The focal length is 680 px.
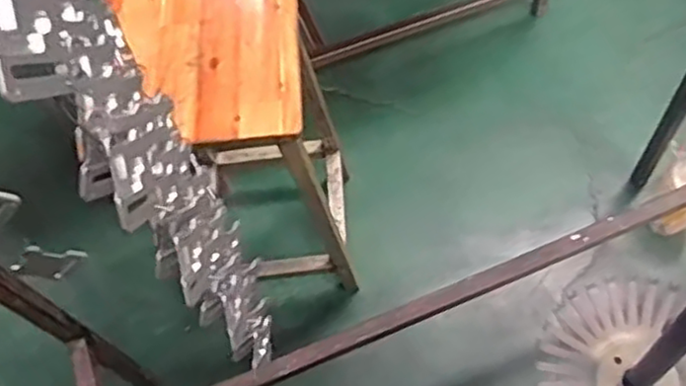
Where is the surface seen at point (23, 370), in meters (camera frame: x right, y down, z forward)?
(-0.632, 0.355, 1.392)

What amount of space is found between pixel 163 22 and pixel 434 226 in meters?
0.785

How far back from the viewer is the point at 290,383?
4.341 feet

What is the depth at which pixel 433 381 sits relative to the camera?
1.319 m

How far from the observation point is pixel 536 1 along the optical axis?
1.807m

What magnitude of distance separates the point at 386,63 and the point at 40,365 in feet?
3.350

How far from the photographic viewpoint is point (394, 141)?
164.8 cm

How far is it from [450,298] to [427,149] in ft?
1.807

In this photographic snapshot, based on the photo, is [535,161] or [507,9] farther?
[507,9]

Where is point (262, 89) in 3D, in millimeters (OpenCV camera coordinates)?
(-111, -144, 977)

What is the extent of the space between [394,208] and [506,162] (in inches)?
11.22

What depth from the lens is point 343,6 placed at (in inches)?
83.41

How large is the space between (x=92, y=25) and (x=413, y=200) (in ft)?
4.146

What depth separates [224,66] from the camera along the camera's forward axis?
1.008 m

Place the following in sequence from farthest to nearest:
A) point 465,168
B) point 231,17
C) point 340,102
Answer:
point 340,102
point 465,168
point 231,17

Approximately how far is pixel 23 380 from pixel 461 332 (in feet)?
2.885

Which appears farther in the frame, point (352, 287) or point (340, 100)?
point (340, 100)

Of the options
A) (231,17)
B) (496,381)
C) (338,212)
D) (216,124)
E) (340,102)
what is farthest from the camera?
(340,102)

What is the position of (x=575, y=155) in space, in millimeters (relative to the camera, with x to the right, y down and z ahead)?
(538, -87, 1537)

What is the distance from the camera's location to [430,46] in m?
1.649

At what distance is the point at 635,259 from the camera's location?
150.9 centimetres

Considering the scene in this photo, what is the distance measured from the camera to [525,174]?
5.062 ft

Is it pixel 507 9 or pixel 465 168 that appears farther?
pixel 507 9
